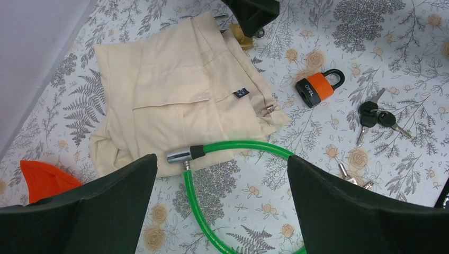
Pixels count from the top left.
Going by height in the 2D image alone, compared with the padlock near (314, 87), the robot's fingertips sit lower.
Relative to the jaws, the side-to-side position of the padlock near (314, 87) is 5 inches to the right.
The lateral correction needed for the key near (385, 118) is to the right.
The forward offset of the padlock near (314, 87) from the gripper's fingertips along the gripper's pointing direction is 7 inches.
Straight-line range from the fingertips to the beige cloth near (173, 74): 10 inches.
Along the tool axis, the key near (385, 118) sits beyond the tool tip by 6 inches.
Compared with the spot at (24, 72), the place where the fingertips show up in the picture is lower.
